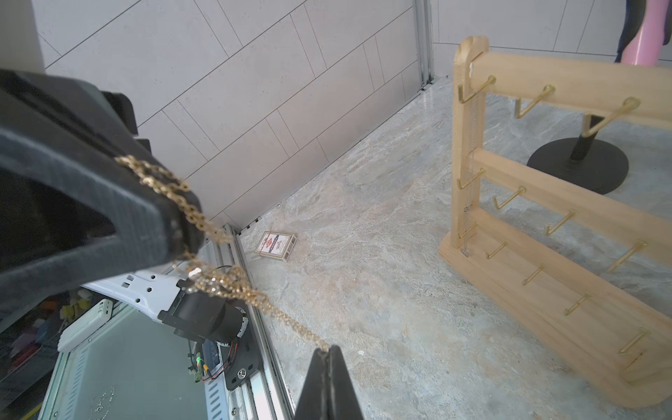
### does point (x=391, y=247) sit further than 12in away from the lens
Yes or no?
Yes

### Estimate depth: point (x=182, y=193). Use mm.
About 69mm

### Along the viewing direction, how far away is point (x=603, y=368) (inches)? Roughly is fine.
About 10in

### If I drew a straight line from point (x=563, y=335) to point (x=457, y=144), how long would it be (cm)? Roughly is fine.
About 25cm

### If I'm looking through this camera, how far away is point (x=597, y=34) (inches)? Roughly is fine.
About 15in

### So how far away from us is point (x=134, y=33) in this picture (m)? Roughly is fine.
About 0.43m

